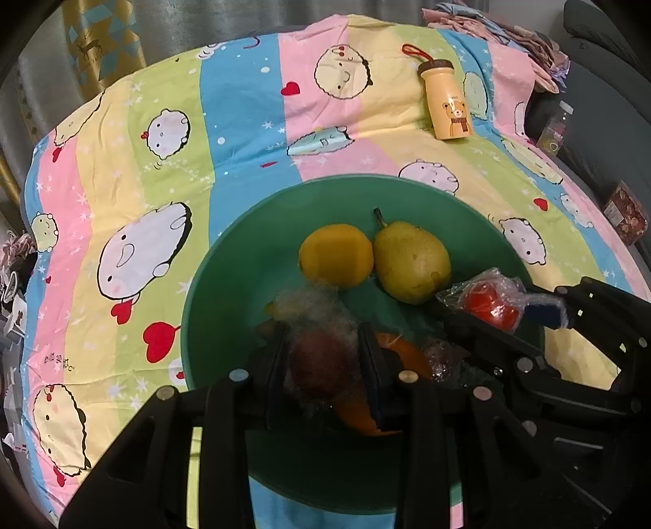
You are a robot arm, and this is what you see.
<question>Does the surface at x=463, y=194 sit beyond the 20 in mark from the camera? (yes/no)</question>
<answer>no</answer>
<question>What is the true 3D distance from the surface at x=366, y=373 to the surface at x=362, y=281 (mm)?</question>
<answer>They're about 110 mm apart.</answer>
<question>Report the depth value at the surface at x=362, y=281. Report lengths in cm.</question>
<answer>It's 19.3 cm away.</answer>
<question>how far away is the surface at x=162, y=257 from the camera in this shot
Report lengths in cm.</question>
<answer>I'd estimate 24.3 cm.</answer>
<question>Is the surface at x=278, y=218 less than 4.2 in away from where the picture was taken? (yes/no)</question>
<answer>no</answer>
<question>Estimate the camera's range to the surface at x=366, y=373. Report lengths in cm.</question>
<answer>8.8 cm, roughly.</answer>
